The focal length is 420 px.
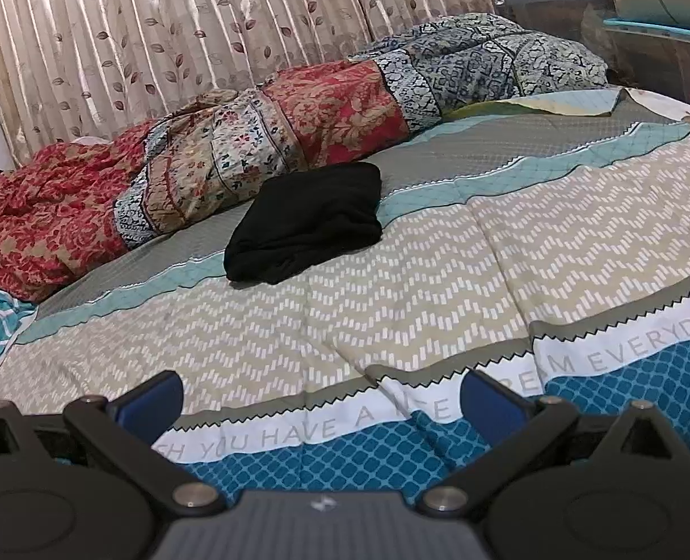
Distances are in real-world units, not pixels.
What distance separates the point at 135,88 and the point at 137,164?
484 mm

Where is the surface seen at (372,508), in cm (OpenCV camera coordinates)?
(0.4, 3.3, 5.5)

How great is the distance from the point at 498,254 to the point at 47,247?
3.199 ft

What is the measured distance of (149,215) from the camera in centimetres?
83.0

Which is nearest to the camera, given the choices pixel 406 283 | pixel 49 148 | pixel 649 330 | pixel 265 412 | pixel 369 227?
pixel 649 330

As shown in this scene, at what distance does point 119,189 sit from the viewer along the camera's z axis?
101.2cm

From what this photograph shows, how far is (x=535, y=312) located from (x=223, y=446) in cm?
28.3

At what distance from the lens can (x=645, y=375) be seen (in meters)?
0.235

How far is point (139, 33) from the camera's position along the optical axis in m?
1.179

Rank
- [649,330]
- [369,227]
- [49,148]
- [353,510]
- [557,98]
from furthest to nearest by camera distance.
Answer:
[49,148] > [557,98] > [369,227] > [649,330] > [353,510]

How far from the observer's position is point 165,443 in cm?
35.2

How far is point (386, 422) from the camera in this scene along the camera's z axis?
29.7 cm

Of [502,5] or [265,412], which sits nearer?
[265,412]

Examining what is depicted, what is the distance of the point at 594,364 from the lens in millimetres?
266

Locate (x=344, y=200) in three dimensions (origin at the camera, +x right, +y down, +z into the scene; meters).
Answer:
(0.000, -0.108, 0.570)

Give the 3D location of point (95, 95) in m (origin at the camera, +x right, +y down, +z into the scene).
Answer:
(-0.917, -0.685, 1.269)

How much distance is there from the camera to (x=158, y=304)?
60.4 cm

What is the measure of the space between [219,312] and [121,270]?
0.390 metres

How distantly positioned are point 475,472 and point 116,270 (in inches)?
34.60

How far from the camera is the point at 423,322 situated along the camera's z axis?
378 mm

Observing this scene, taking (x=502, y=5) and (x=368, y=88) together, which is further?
(x=502, y=5)

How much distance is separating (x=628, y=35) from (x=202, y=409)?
1066 millimetres

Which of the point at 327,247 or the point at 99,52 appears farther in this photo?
the point at 99,52
